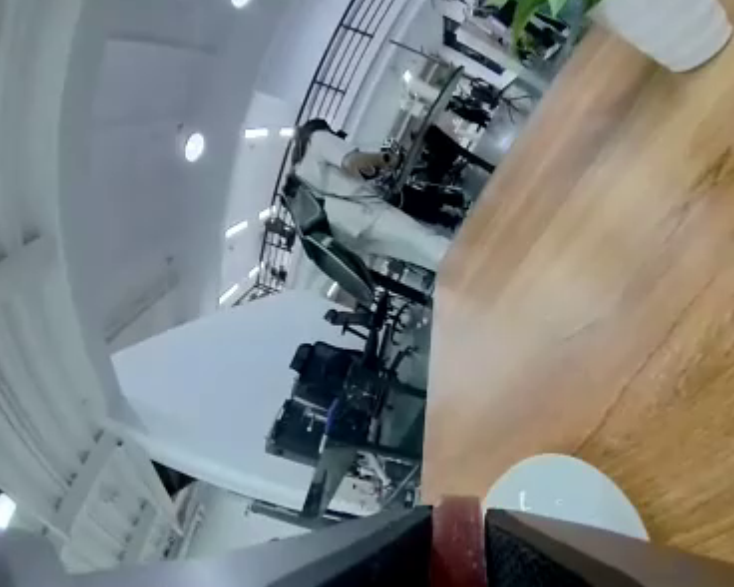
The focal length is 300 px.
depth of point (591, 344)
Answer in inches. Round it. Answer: 6 inches
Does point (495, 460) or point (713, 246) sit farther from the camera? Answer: point (495, 460)
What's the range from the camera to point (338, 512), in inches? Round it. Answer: 75 inches
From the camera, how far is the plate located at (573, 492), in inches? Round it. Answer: 4 inches
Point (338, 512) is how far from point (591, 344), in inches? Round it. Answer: 94 inches
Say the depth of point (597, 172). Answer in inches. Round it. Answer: 10 inches
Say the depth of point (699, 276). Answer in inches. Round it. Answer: 4 inches
